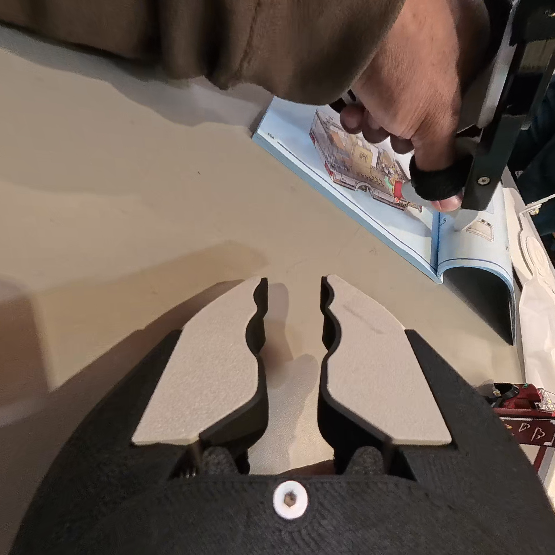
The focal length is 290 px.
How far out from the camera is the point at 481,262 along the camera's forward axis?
222 millimetres

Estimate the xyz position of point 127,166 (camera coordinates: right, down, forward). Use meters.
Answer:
(-0.069, -0.051, 0.148)

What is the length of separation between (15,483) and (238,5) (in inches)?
7.37

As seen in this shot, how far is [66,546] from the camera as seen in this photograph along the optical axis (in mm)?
47

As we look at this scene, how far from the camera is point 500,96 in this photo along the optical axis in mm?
140

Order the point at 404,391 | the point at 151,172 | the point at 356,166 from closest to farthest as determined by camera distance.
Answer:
the point at 404,391 → the point at 151,172 → the point at 356,166

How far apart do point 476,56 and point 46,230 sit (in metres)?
0.215

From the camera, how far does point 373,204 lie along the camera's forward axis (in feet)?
0.772

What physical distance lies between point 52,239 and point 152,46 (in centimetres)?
10.7

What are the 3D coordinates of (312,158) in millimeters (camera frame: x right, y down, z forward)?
(27, -84, 215)

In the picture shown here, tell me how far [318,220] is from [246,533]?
0.181 metres

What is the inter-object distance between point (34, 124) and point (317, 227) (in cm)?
14.8

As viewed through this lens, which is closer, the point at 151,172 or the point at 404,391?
the point at 404,391

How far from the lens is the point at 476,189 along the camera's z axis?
174 mm

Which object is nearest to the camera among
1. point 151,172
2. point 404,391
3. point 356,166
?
point 404,391

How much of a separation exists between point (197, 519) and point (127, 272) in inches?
4.22

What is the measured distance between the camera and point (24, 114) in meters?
0.134

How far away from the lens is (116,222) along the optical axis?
13.6 cm

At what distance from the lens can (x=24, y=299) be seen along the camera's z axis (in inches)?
4.36

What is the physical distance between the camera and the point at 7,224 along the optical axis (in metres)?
0.117

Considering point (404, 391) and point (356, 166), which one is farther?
point (356, 166)

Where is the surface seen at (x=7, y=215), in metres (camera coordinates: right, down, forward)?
(-0.099, -0.022, 0.118)
